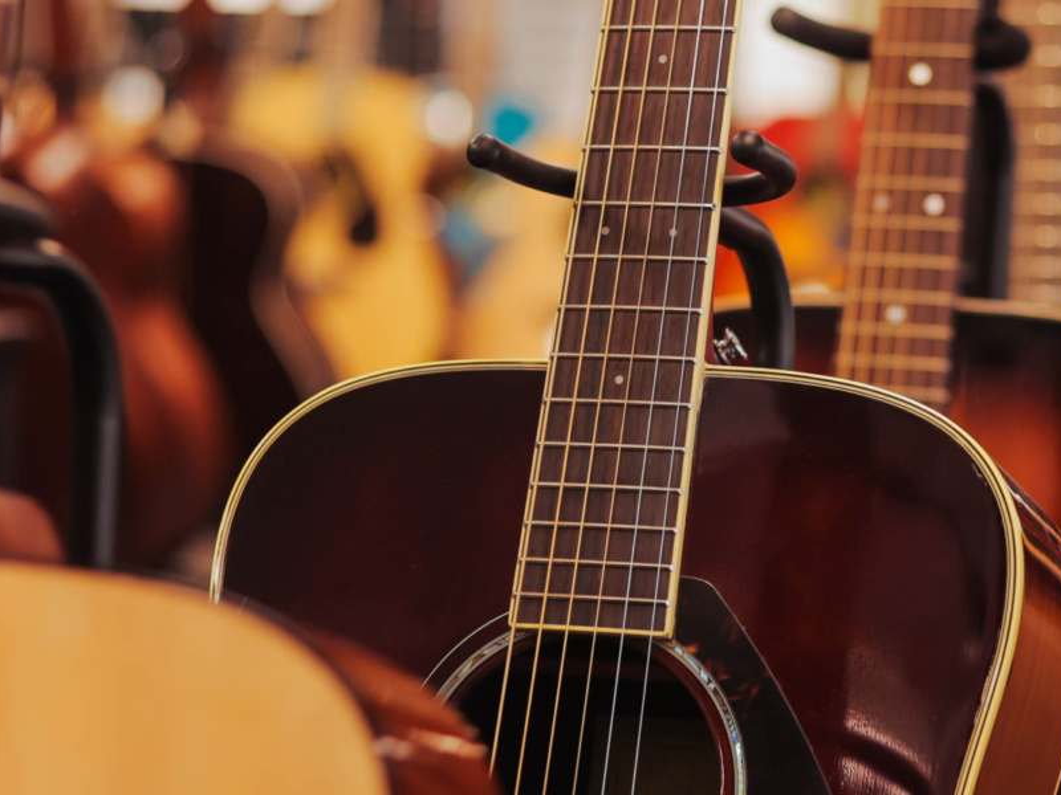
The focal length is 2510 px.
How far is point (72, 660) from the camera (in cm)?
73.7
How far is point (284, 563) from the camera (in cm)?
92.6
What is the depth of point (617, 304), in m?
0.916
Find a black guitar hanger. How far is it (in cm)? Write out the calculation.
Pixel: (728, 227)
Opposite edges: (476, 137), (785, 268)
Size in the image = sqrt((785 - 476)^2 + (268 - 137)^2) = 336 px
True size ≈ 13.0 cm
Distance = focal length * true size / size in the image = 2510 * 13.0 / 336 = 97.1 cm
